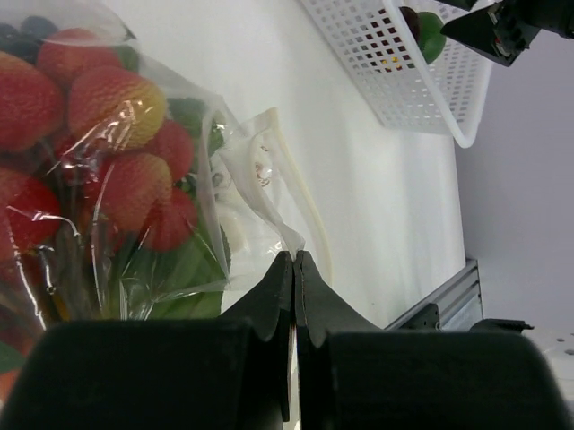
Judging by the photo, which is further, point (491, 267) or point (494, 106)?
point (491, 267)

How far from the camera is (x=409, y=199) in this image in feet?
1.70

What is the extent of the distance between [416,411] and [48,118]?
172 millimetres

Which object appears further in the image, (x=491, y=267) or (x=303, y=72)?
(x=491, y=267)

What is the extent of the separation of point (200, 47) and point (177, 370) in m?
0.30

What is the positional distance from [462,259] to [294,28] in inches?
20.34

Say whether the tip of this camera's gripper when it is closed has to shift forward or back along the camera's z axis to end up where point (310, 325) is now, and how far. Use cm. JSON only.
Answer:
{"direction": "back", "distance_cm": 7.6}

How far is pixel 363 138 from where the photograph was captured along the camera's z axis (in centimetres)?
43.8

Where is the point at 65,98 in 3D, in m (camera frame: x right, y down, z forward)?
(-0.099, -0.052, 0.152)

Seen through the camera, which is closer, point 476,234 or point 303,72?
point 303,72

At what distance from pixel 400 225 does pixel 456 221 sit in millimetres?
207

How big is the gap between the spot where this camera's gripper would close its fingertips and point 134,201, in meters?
0.08

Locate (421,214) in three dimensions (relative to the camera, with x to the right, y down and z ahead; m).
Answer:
(0.203, -0.002, 0.545)

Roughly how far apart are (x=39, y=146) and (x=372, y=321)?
399 millimetres

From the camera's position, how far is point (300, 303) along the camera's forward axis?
9.1 cm

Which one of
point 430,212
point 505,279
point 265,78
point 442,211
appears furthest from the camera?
point 505,279

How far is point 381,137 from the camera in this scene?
18.39 inches

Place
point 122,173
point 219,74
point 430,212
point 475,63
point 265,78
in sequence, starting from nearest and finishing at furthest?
1. point 122,173
2. point 219,74
3. point 265,78
4. point 475,63
5. point 430,212

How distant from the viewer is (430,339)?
3.3 centimetres

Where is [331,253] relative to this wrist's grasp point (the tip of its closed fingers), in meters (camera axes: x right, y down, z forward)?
(0.043, 0.023, 0.239)

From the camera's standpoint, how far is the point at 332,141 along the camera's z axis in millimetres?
395

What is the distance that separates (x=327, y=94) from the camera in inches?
15.42

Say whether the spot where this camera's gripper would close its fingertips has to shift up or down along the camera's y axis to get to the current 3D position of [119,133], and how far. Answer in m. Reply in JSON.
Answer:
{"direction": "up", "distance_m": 0.057}

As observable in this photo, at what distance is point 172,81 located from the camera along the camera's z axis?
0.26 meters

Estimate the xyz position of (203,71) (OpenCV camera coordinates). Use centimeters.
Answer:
(-7.2, -11.7, 28.3)

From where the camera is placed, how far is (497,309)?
2.288ft

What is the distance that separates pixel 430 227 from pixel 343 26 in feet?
1.12
